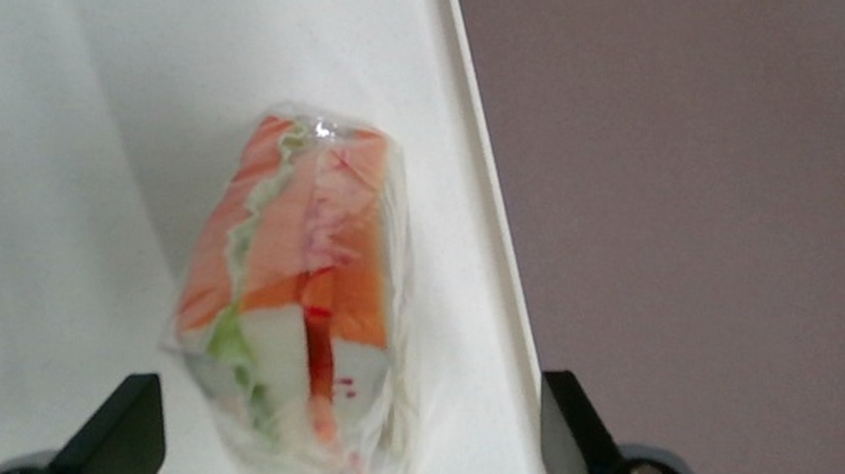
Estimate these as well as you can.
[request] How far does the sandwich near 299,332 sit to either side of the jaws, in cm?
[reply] left by 0.9 centimeters
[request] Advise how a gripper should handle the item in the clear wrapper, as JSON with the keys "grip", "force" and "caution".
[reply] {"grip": "close the jaws across its narrower width", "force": "gentle", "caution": "avoid crushing the item or tearing the clear wrapper"}
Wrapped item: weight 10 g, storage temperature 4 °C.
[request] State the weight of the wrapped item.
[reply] 10 g
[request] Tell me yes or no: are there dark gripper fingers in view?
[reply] Yes, two of them.
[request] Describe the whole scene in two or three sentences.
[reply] An item in clear wrapping, with orange, white and green colouring, lies on a white surface. To the right, past the edge of the white surface, is a plain brownish-grey area. Two dark gripper fingers show at the bottom of the view.
